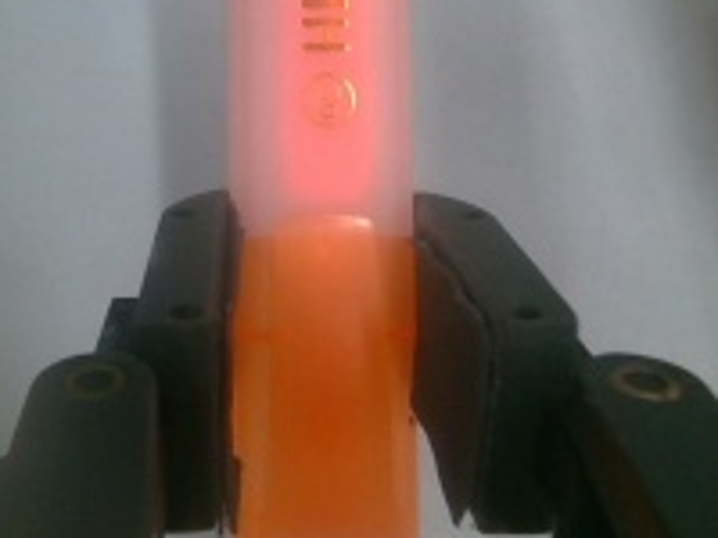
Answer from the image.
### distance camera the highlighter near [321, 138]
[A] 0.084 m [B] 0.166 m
A

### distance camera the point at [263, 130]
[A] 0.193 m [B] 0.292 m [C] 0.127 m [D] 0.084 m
D

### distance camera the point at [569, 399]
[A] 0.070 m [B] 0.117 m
A

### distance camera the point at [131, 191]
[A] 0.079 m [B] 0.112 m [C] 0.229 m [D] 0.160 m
D

